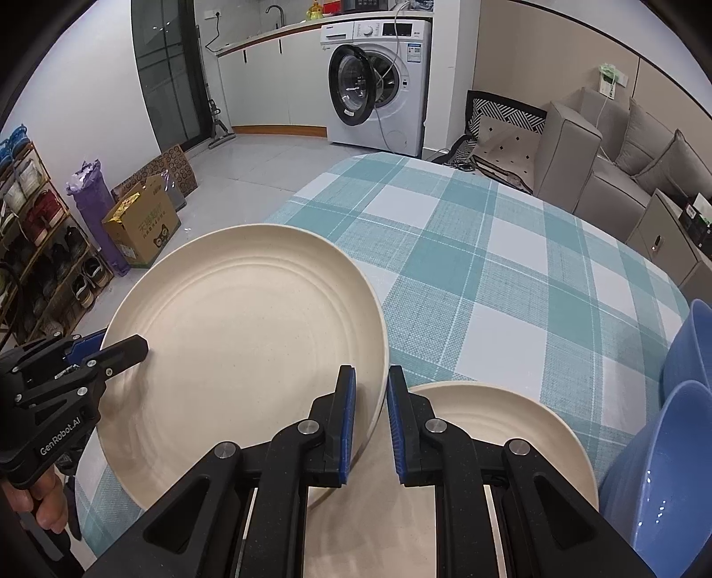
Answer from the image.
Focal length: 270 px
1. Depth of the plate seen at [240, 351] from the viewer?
0.157 m
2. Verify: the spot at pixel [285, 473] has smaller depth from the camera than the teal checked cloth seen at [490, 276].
Yes
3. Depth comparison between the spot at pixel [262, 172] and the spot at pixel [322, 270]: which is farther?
The spot at pixel [262, 172]
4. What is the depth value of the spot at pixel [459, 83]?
1.013 m
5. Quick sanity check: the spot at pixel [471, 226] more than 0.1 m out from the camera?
Yes
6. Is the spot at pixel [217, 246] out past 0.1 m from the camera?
Yes
